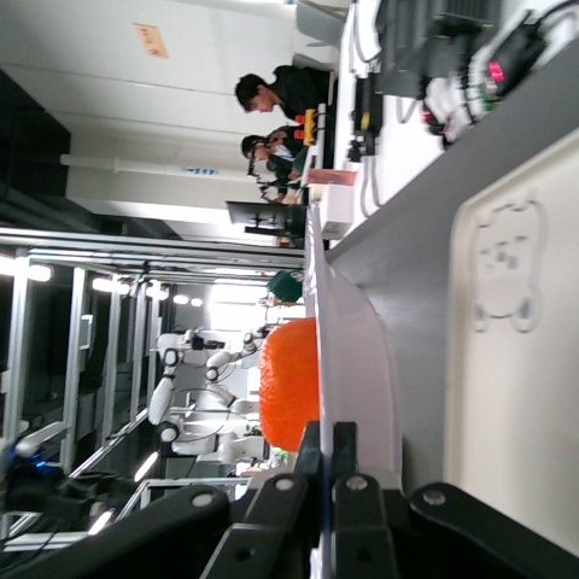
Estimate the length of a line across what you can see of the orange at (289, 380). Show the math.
Actual size ≈ 6.0 cm
Edges: (289, 321), (289, 451)
Size in the image = 451 − 321 = 130 px
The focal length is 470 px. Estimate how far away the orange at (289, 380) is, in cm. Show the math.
Distance from the camera = focal length × actual size ÷ size in the image = 470 × 6.0 ÷ 130 = 21.7 cm
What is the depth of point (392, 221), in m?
0.696
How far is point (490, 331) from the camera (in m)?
0.362
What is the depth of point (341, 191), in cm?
112.4
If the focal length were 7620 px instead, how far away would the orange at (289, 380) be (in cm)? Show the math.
Distance from the camera = focal length × actual size ÷ size in the image = 7620 × 6.0 ÷ 130 = 351.7 cm
